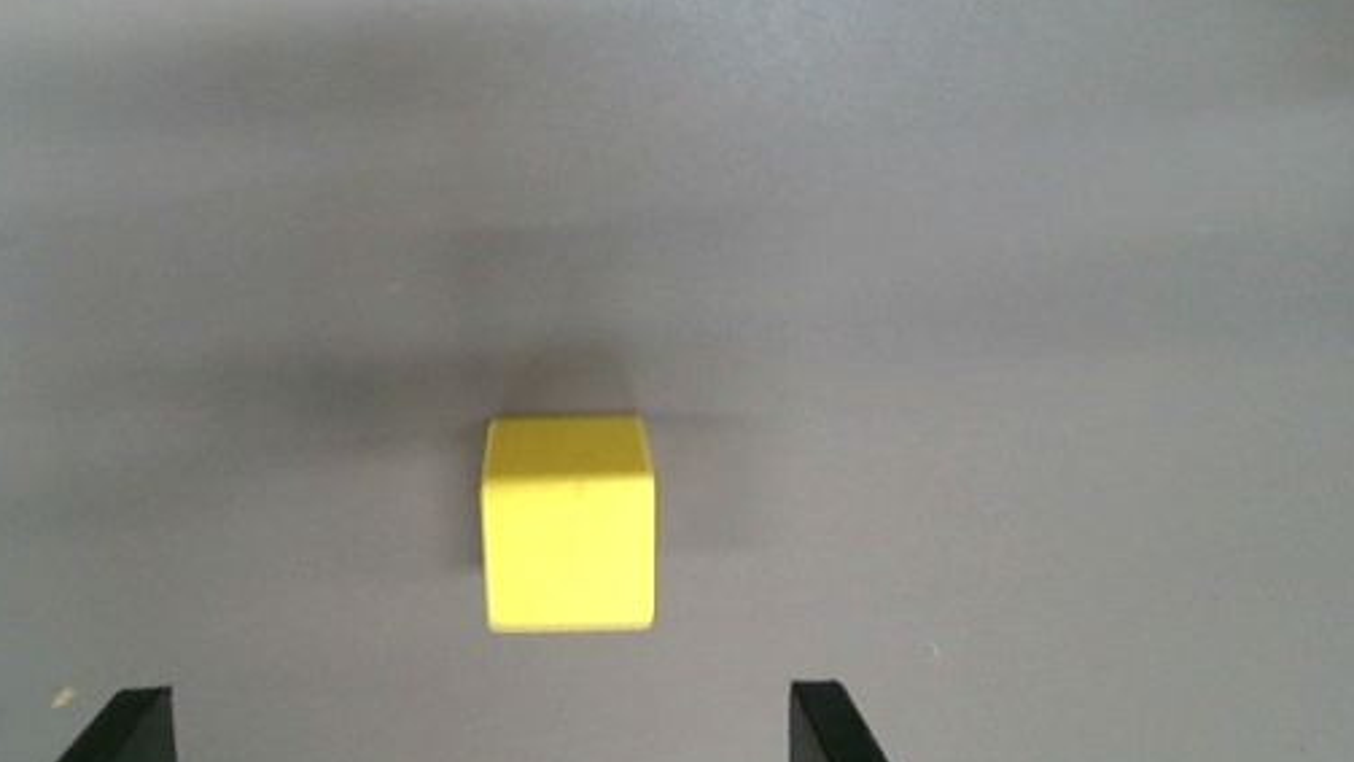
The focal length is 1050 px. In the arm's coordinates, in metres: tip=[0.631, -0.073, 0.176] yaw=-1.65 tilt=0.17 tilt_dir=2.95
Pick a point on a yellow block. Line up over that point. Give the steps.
Yellow block: pixel (566, 480)
Going straight down, the gripper lands at: (524, 350)
Gap right in the image ≈ 0.013 m
Gap up in the image ≈ -0.025 m
Image right, in the arm's axes = (cos(yaw), sin(yaw)) = (cos(-1.65), sin(-1.65)) = (-0.079, -0.997)
Image up, in the arm's axes = (-sin(yaw), cos(yaw)) = (0.997, -0.079)
Move = gap right × image right + gap up × image up = 0.013 × (-0.079, -0.997) + (-0.025) × (0.997, -0.079) = (-0.026, -0.011) m
Target = tip + move = (0.631, -0.073) + (-0.026, -0.011) = (0.605, -0.084) m
Length of the move = √((-0.026)² + (-0.011)²) = 0.028 m
Lined up before moving (within 0.02 m)? 0.028 ≥ 0.02, so no
